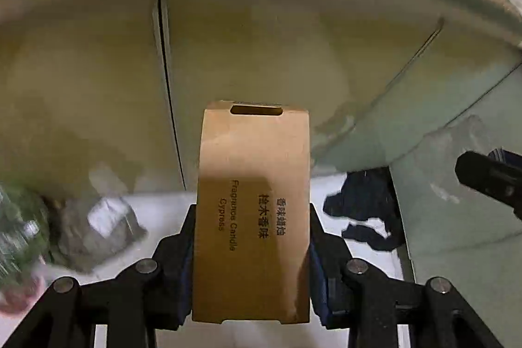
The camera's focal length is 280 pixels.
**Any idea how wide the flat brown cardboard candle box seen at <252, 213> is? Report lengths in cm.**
3.8 cm.

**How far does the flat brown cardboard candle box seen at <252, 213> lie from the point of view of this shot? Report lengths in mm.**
91 mm.

